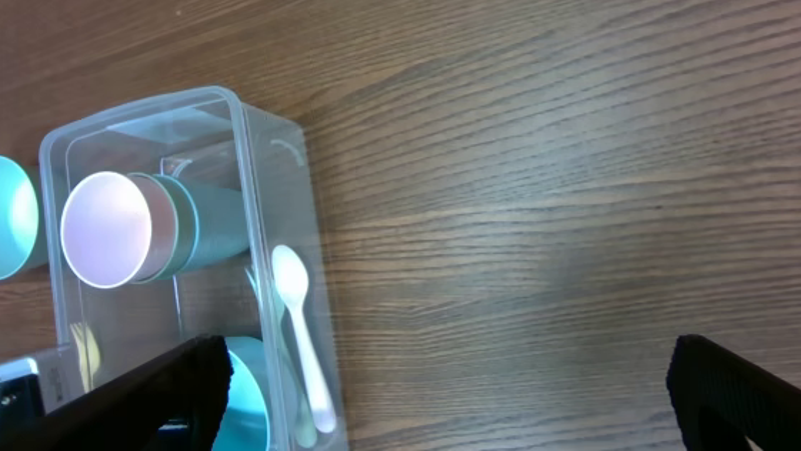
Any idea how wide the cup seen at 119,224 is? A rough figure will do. Width-wise, the cup seen at 119,224 comes in at 8 centimeters.
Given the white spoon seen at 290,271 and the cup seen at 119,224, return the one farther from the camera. Comparing how far the white spoon seen at 290,271 and the cup seen at 119,224 are from the camera, the farther is the white spoon.
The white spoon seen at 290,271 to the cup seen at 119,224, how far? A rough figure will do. In the real scene, the white spoon seen at 290,271 and the cup seen at 119,224 are separated by 13 centimeters, point to point.
